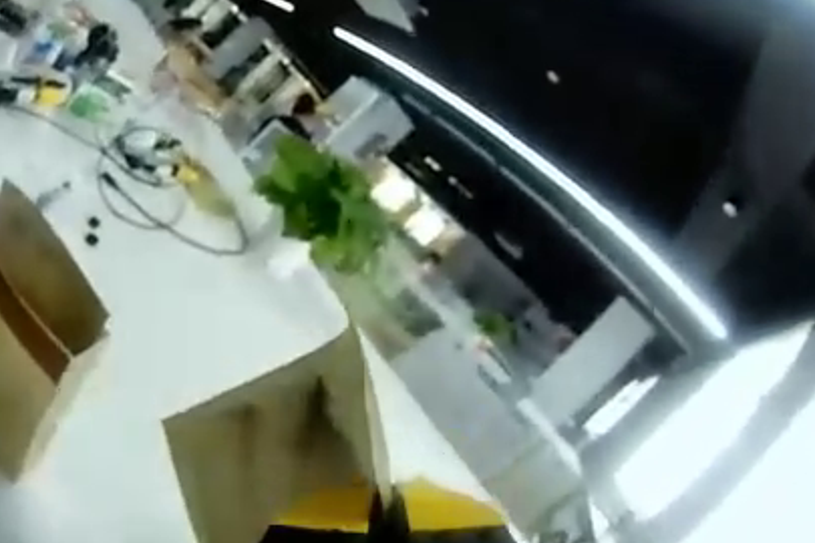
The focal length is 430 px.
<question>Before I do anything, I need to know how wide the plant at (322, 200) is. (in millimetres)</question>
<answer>roughly 200 mm</answer>
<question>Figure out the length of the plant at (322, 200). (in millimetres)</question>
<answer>Around 322 mm long.</answer>
